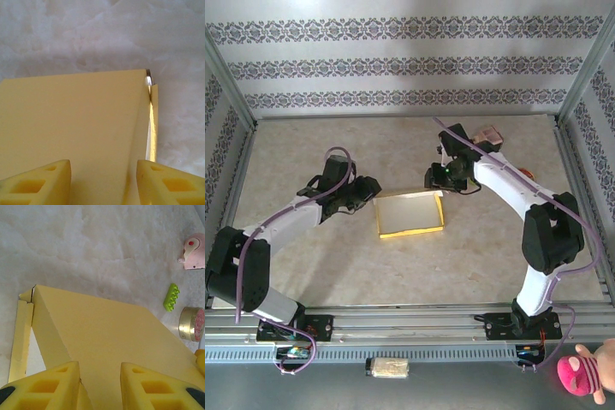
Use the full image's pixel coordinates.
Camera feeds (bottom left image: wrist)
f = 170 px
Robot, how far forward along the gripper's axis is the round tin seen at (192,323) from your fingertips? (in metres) Something like 0.31 m.
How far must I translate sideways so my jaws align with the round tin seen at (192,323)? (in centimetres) 24 cm right, more or less.
